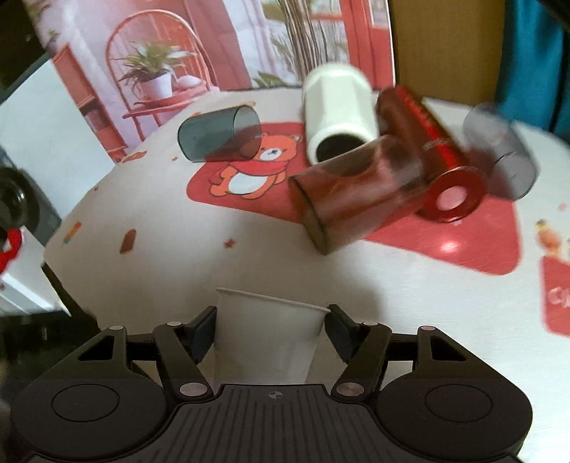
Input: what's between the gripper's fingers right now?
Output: a white, faceted cylinder-like object is between the fingers.
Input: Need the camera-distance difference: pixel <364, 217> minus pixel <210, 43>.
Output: -37.1 centimetres
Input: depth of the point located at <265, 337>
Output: 11.1 centimetres
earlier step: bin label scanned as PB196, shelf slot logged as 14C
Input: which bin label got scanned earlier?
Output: the bin label scanned was PB196.
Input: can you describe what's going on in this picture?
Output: a black two-fingered gripper is at the bottom of the view, over a pale surface printed with red patches and cartoon figures. several chunky, faceted cylinder-shaped objects in white, grey, brown and dark red are sitting or lying on it. behind them there's a colourful backdrop with a chair and a potted plant.
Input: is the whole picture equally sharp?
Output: no, the far right and the background look softer and blurrier than the middle.
